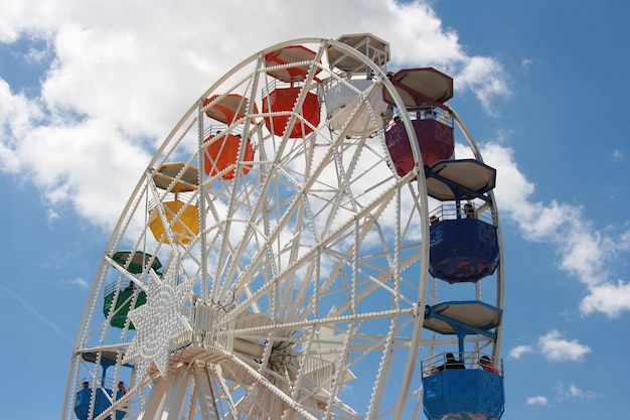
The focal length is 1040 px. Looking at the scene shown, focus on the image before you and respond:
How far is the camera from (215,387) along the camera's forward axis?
21531 millimetres

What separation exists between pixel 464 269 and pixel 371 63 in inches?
161

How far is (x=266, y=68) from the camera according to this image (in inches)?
928

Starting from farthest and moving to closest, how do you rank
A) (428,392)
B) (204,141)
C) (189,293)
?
1. (204,141)
2. (189,293)
3. (428,392)

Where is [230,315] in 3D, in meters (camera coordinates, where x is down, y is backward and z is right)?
(2.14, -21.08, -1.70)

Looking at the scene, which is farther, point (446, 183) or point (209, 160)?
point (209, 160)

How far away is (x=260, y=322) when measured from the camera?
839 inches

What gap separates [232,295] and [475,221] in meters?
5.61

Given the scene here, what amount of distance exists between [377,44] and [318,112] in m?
2.50

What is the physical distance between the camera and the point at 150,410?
72.3 ft

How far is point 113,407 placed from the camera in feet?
75.8

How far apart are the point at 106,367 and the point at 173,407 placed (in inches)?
304

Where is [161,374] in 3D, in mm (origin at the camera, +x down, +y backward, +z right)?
(3353, -21266, -3137)

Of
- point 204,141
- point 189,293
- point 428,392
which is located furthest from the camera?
point 204,141

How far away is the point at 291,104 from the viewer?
984 inches

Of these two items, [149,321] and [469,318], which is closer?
[469,318]

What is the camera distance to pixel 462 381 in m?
17.5

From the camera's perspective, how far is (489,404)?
17.4 meters

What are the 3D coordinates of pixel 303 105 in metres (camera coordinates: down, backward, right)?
(-2.50, -24.86, -0.28)

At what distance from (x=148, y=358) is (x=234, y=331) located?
230cm

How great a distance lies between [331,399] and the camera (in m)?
17.4

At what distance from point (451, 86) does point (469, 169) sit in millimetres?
3102
